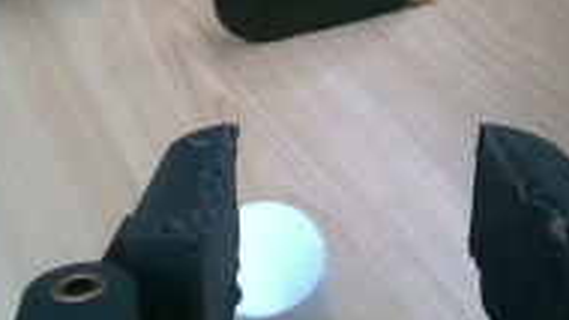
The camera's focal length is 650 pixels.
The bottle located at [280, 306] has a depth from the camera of 12.4 cm.
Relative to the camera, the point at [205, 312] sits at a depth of 7.6 cm.
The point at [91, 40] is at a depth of 30.9 cm.
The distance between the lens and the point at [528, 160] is 8.9 cm.
